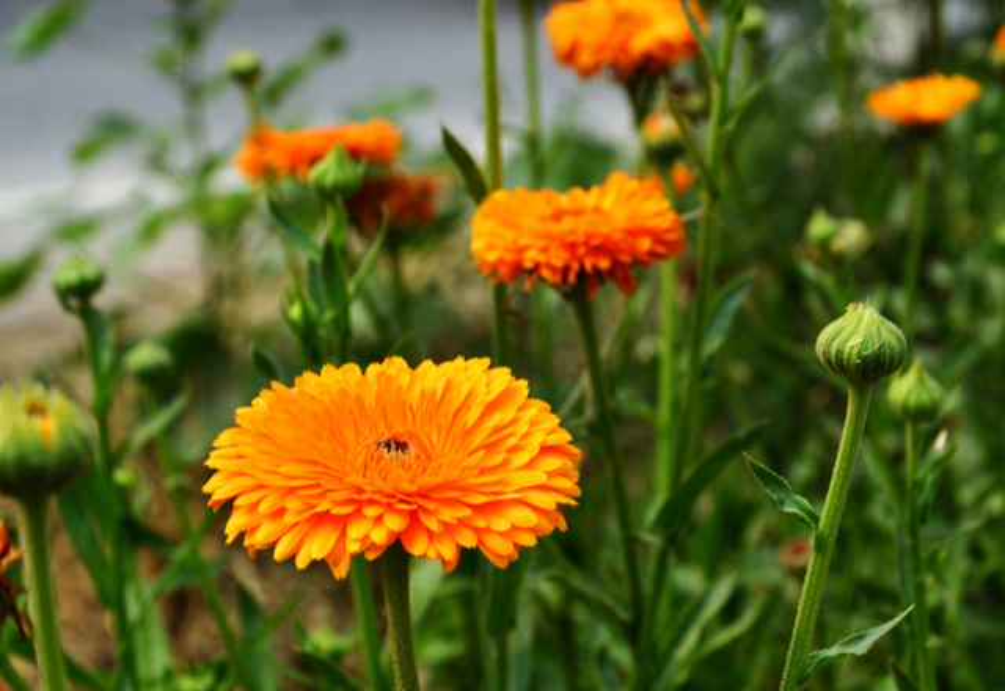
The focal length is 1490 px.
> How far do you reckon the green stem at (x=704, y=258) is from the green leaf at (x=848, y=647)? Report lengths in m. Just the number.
0.121
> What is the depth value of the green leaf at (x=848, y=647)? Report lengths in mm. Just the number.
276
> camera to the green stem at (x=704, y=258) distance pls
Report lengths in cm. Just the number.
36.8
